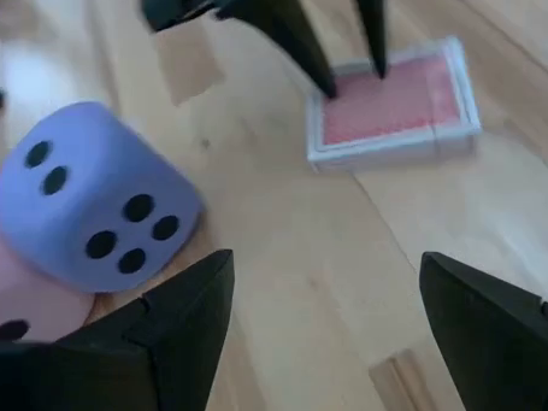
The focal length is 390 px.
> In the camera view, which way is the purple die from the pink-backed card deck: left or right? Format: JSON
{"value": "left"}
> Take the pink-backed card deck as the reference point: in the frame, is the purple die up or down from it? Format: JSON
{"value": "down"}
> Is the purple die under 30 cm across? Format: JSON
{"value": true}
